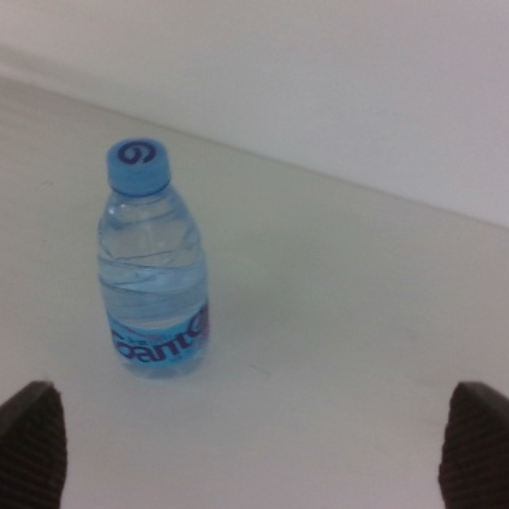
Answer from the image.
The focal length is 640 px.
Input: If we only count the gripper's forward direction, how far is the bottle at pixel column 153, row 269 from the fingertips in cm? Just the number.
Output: 22.6
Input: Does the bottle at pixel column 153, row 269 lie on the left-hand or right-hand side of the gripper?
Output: left
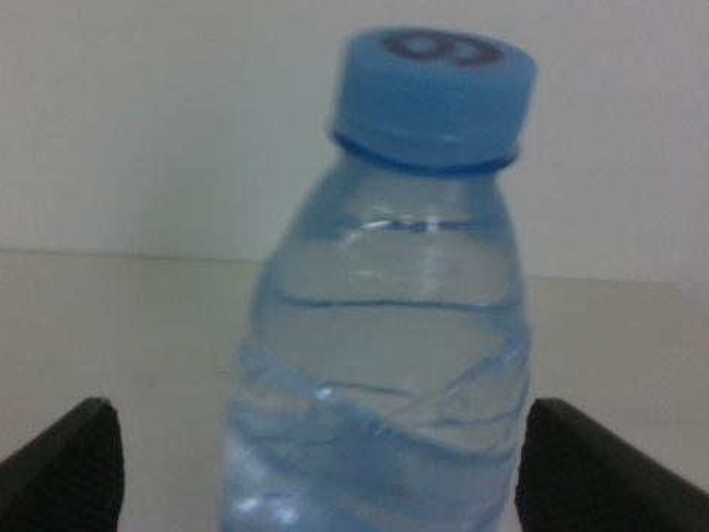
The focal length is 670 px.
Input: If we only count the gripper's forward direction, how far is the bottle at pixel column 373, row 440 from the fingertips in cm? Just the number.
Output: 11.9
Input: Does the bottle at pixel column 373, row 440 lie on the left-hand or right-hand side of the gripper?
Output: right
